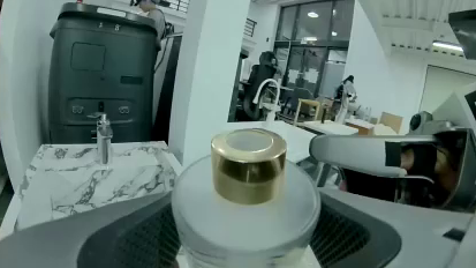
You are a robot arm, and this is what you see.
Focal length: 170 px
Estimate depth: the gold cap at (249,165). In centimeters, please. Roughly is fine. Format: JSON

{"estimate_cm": 6}

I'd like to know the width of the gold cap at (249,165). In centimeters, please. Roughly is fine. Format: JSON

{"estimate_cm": 3}

